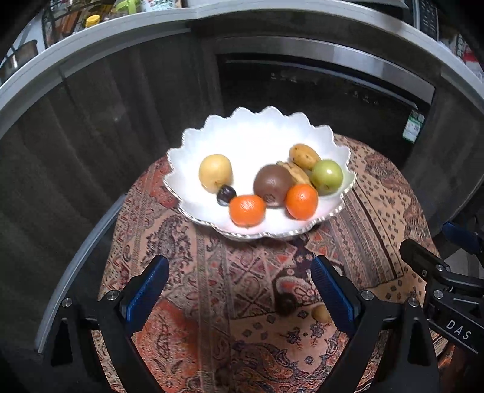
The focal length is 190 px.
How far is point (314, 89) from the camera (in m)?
0.38
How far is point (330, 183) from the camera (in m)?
0.23
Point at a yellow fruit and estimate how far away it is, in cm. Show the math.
Location: (215, 168)
Edge pixels: (200, 181), (230, 163)
Apparent size = √((230 - 200)² + (181 - 163)²) = 35 px
True size ≈ 5.1 cm
Distance from the camera = focal length × true size / apparent size = 190 × 5.1 / 35 = 27.7 cm
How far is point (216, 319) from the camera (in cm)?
18.9
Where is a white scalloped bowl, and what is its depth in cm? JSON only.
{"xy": [254, 141], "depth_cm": 34.9}
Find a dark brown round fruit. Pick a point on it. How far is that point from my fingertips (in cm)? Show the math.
Where the fingertips would meet: at (239, 253), depth ≈ 13.1 cm
Dark brown round fruit: at (273, 182), depth ≈ 24.1 cm
Forward = object depth - fingertip depth = 24.1 - 13.1 = 11.0 cm
Right of the fingertips ≈ 4.4 cm
Down from the fingertips ≈ -6.5 cm
Distance = √(forward² + right² + down²) = √(11.0² + 4.4² + (-6.5)²) = 13.5 cm
